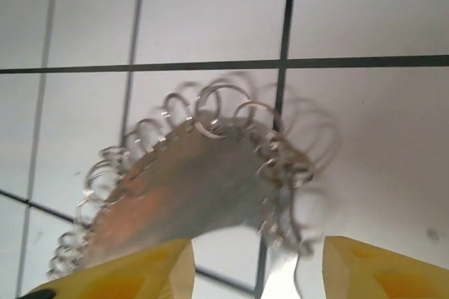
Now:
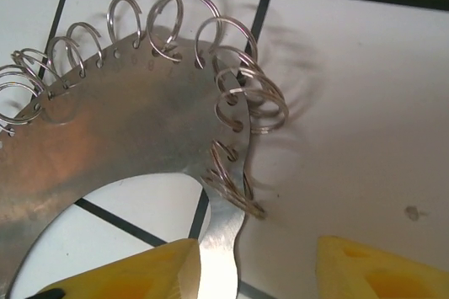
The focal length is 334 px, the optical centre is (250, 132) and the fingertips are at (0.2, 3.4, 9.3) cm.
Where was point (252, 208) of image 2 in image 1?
[301, 248]
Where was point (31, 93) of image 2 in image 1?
[117, 177]
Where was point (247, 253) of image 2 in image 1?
[305, 286]
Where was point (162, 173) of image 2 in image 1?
[226, 229]
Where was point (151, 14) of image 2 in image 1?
[196, 103]
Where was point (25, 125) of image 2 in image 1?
[116, 203]
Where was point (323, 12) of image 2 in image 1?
[328, 81]
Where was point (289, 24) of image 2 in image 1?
[303, 94]
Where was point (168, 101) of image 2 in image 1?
[221, 170]
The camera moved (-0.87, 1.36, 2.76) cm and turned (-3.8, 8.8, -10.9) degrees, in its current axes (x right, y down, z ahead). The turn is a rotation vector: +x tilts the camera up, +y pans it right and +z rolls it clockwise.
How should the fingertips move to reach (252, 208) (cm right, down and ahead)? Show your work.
Same point in image 1: (301, 248)
Lens distortion: small
With the camera's turn undone = (301, 248) rotated by (3.8, -8.8, 10.9) degrees = (229, 226)
Shift in x = 229 − 252 = -23 px
Pixels from centre = 229 − 250 = -21 px
Depth = (focal length × move right − pixels from centre × move ahead) / shift = (334 × (-0.87) − (-21) × 2.76) / (-23) = (-290.58 − (-57.96)) / (-23) = -232.62 / (-23) = 10.1 cm
Right of the camera = (x − centre x) × depth / focal length = (252 − 250) × 10.1 / 334 = 0.1 cm
Down from the camera = (y − centre y) × depth / focal length = (208 − 132) × 10.1 / 334 = 2.3 cm
From the fingertips = (right, down, depth) − fingertips = (0.1, 2.3, 10.1) − (0.2, 3.4, 9.3) = (-0.1, -1.1, 0.8) cm
Is that point where the fingertips would close? maybe
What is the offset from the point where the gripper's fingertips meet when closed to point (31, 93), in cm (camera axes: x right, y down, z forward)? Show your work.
Same point in image 1: (117, 177)
Lens distortion: small
With the camera's turn undone = (117, 177) rotated by (3.8, -8.8, 10.9) degrees = (50, 124)
Shift in y = 124 − 93 = 31 px
Pixels from centre = 124 − 132 = -8 px
Depth = (focal length × move down − pixels from centre × move ahead) / shift = (334 × 1.36 − (-8) × 2.76) / 31 = (454.24 − (-22.08)) / 31 = 476.32 / 31 = 15.4 cm
Right of the camera = (x − centre x) × depth / focal length = (31 − 250) × 15.4 / 334 = -10.1 cm
Down from the camera = (y − centre y) × depth / focal length = (93 − 132) × 15.4 / 334 = -1.8 cm
From the fingertips = (right, down, depth) − fingertips = (-10.1, -1.8, 15.4) − (0.2, 3.4, 9.3) = (-10.3, -5.2, 6.1) cm
Is that point where the fingertips would close? no
